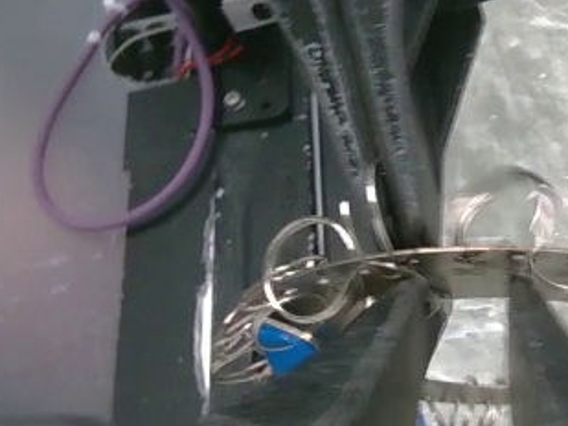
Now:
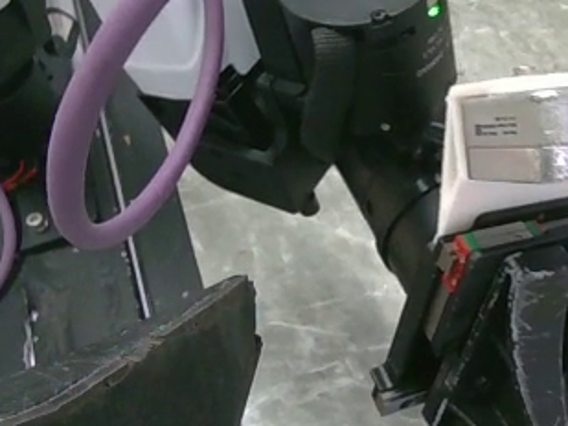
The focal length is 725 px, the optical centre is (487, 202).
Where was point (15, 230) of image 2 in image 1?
[214, 105]
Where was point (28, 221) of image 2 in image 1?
[227, 99]
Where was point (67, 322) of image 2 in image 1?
[246, 204]
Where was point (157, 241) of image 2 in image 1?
hidden
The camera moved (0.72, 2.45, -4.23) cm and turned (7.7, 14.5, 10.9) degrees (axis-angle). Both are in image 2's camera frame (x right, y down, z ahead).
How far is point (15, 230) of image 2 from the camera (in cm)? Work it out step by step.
Match in image 1: (214, 105)
Lens distortion: too large to triangulate
Depth ≈ 45.8 cm
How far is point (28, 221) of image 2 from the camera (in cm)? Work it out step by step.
Match in image 1: (227, 99)
Lens distortion: too large to triangulate
Depth ≈ 46.6 cm
